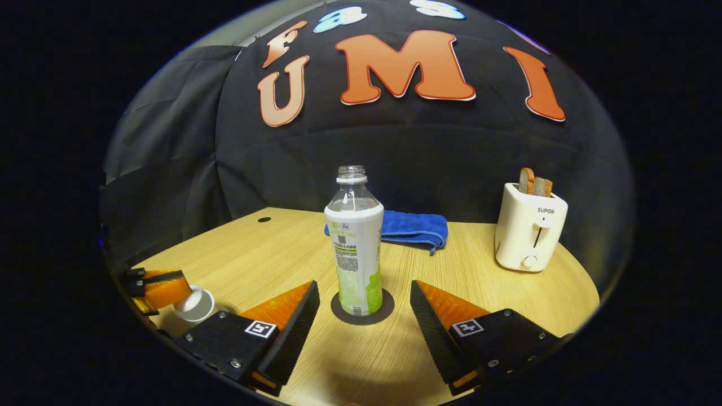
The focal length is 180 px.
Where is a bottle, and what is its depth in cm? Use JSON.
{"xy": [354, 209], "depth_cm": 15.0}
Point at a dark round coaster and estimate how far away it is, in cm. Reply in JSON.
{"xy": [362, 320], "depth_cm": 19.2}
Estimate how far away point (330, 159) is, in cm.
56.5
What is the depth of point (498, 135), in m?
0.356
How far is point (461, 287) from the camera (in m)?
0.236
